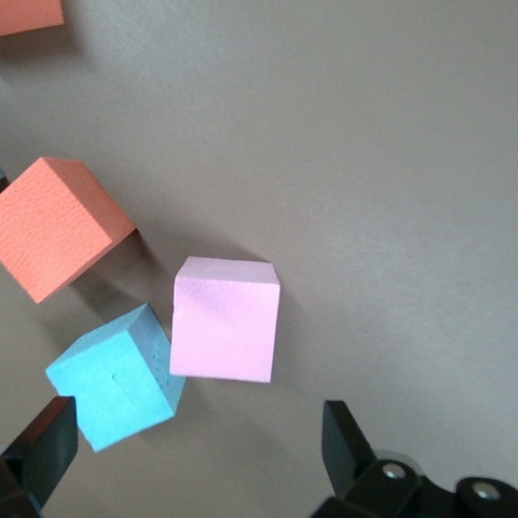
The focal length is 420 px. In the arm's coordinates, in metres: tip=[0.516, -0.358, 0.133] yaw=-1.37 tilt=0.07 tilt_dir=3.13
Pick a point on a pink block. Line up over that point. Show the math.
Pink block: at (227, 319)
Going straight down, the gripper lands at: (211, 349)
Gap right in the image ~ 0.010 m
Gap up in the image ~ 0.017 m
Image right, in the arm's axes = (cos(yaw), sin(yaw)) = (cos(-1.37), sin(-1.37)) = (0.199, -0.980)
Image up, in the arm's axes = (-sin(yaw), cos(yaw)) = (0.980, 0.199)
Move = gap right * image right + gap up * image up = 0.010 * (0.199, -0.980) + 0.017 * (0.980, 0.199) = (0.019, -0.006) m
Goal = tip + move = (0.516, -0.358) + (0.019, -0.006) = (0.535, -0.364) m
Length of the move = sqrt(0.019**2 + (-0.006)**2) = 0.01992 m
Lined up to begin with (within 0.02 m)? 0.01992 < 0.02, so yes
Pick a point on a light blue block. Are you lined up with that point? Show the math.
Light blue block: at (117, 376)
Going straight down, the gripper lands at: (211, 349)
Gap right in the image ~ -0.058 m
Gap up in the image ~ -0.019 m
Image right, in the arm's axes = (cos(yaw), sin(yaw)) = (cos(-1.37), sin(-1.37)) = (0.199, -0.980)
Image up, in the arm's axes = (-sin(yaw), cos(yaw)) = (0.980, 0.199)
Move = gap right * image right + gap up * image up = -0.058 * (0.199, -0.980) + (-0.019) * (0.980, 0.199) = (-0.030, 0.053) m
Goal = tip + move = (0.516, -0.358) + (-0.030, 0.053) = (0.486, -0.305) m
Length of the move = sqrt((-0.030)**2 + 0.053**2) = 0.061 m
Lined up (within 0.02 m)? 0.061 >= 0.02, so no
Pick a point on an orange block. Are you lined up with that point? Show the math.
Orange block: at (52, 227)
Going straight down, the gripper lands at: (211, 349)
Gap right in the image ~ -0.087 m
Gap up in the image ~ 0.073 m
Image right, in the arm's axes = (cos(yaw), sin(yaw)) = (cos(-1.37), sin(-1.37)) = (0.199, -0.980)
Image up, in the arm's axes = (-sin(yaw), cos(yaw)) = (0.980, 0.199)
Move = gap right * image right + gap up * image up = -0.087 * (0.199, -0.980) + 0.073 * (0.980, 0.199) = (0.054, 0.100) m
Goal = tip + move = (0.516, -0.358) + (0.054, 0.100) = (0.570, -0.258) m
Length of the move = sqrt(0.054**2 + 0.100**2) = 0.114 m
Lined up (within 0.02 m)? 0.114 >= 0.02, so no
